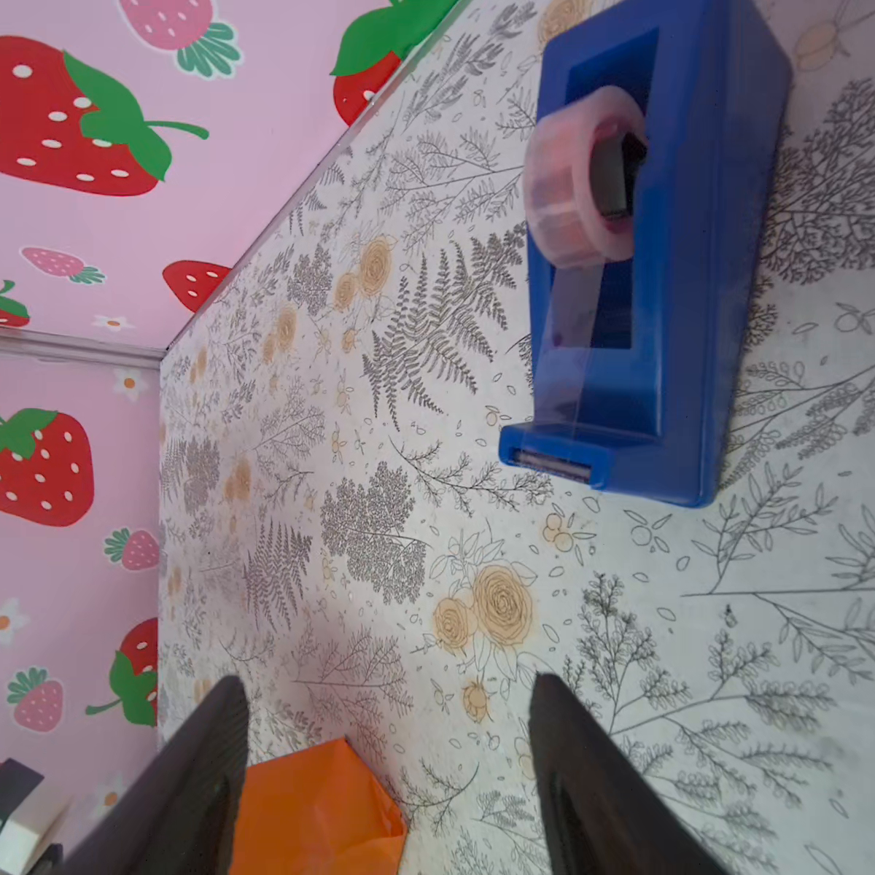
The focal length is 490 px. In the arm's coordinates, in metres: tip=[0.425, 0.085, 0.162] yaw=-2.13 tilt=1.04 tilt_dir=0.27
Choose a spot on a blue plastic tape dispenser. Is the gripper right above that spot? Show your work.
Blue plastic tape dispenser: pixel (666, 304)
Spot straight below the gripper: (703, 615)
Offset right in the picture ~ 0.021 m, after correcting for the viewing angle (in raw pixels, the point is left of the landing spot)
Offset up in the picture ~ 0.095 m
Picture right, in the arm's axes = (cos(yaw), sin(yaw)) = (cos(-2.13), sin(-2.13)) = (-0.531, -0.848)
Picture up, in the arm's axes = (-sin(yaw), cos(yaw)) = (0.848, -0.531)
Move = offset right * picture right + offset up * picture up = 0.021 * (-0.531, -0.848) + 0.095 * (0.848, -0.531) = (0.069, -0.068) m
New position = tip + move = (0.425, 0.085) + (0.069, -0.068) = (0.494, 0.017) m
Length of the move = sqrt(0.069**2 + (-0.068)**2) = 0.097 m
Lined up (within 0.02 m)? 0.097 >= 0.02, so no
